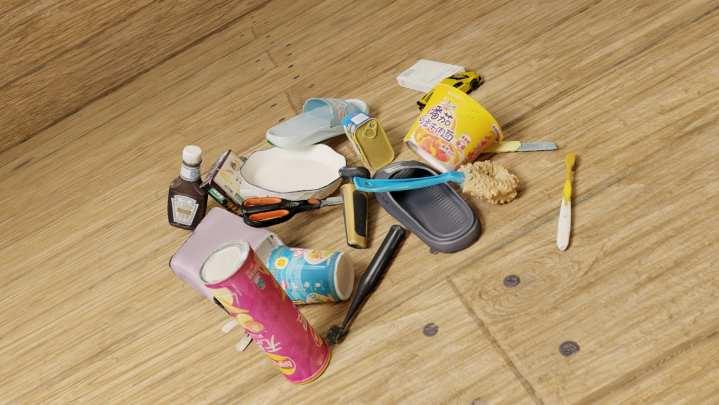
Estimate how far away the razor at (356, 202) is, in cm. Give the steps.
Opposite edges: (355, 166), (355, 248)
Physical span across the view ≈ 13.8 cm
Apparent span = 248 - 166 = 82 px
Focal length ≈ 520 px
Distance from the camera = focal length * physical span / apparent span = 520 * 13.8 / 82 = 87.5 cm
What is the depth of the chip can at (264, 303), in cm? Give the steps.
Opposite edges: (214, 249), (316, 378)
Physical span across the view ≈ 20.6 cm
Apparent span = sqrt((316 - 214)^2 + (378 - 249)^2) = 164 px
Distance from the camera = focal length * physical span / apparent span = 520 * 20.6 / 164 = 65.3 cm
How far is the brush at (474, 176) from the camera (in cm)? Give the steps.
Opposite edges: (353, 177), (516, 191)
Physical span across the view ≈ 24.2 cm
Apparent span = sqrt((516 - 353)^2 + (191 - 177)^2) = 164 px
Distance from the camera = focal length * physical span / apparent span = 520 * 24.2 / 164 = 76.7 cm
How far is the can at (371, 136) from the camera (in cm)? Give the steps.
Opposite edges: (353, 111), (384, 166)
Physical span across the view ≈ 12.3 cm
Apparent span = sqrt((384 - 353)^2 + (166 - 111)^2) = 63 px
Distance from the camera = focal length * physical span / apparent span = 520 * 12.3 / 63 = 101.5 cm
